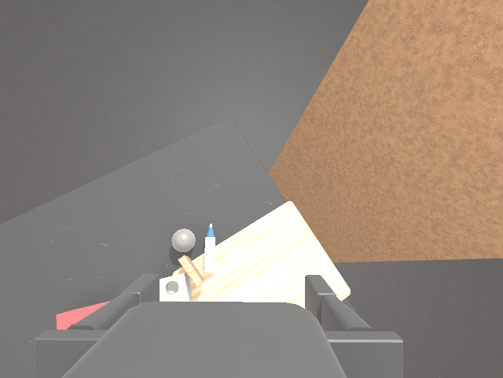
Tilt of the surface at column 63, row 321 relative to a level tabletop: 0 degrees
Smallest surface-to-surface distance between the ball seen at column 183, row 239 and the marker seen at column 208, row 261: 2cm
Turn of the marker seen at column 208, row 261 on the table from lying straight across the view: 90 degrees
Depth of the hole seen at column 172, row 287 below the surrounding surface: 2cm
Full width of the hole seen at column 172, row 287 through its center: 2cm
